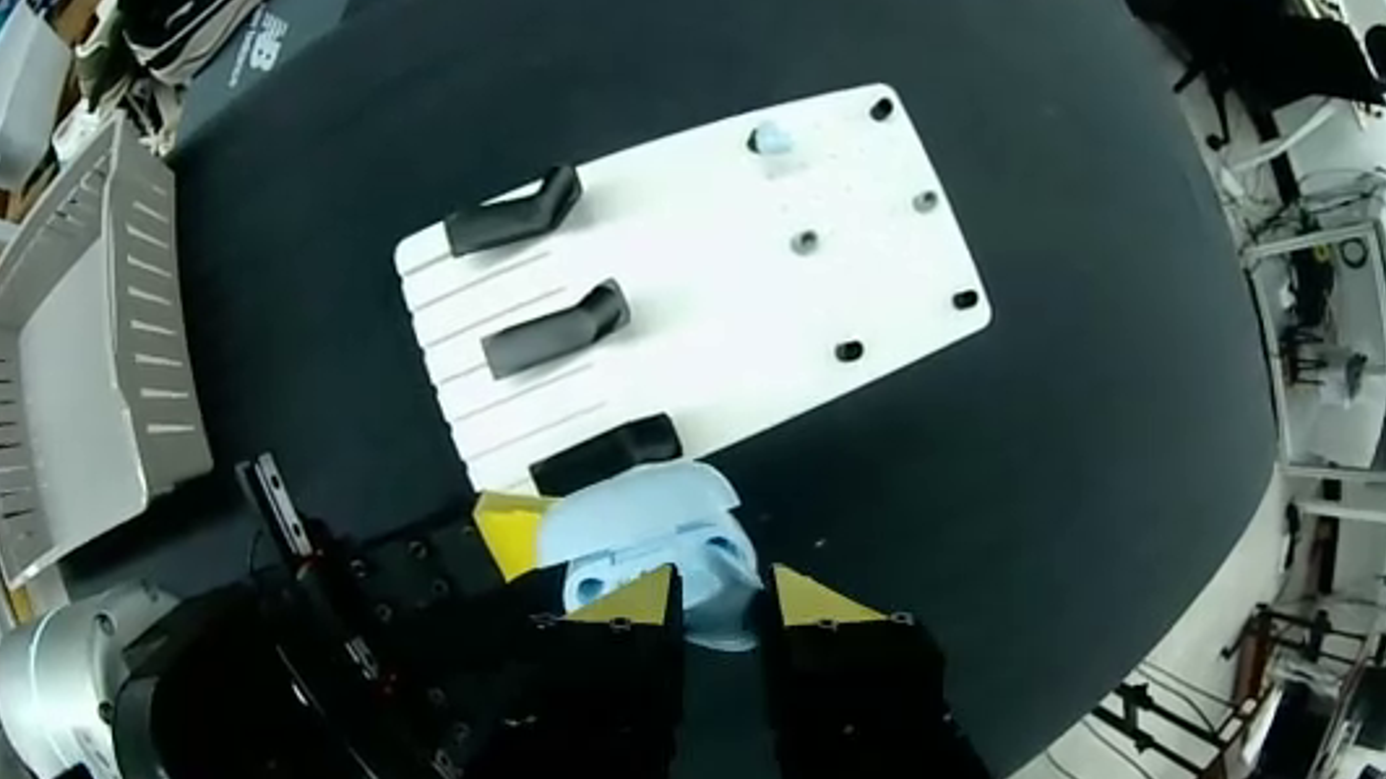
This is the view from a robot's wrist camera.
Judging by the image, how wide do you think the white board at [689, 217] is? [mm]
About 159 millimetres, judging by the image.
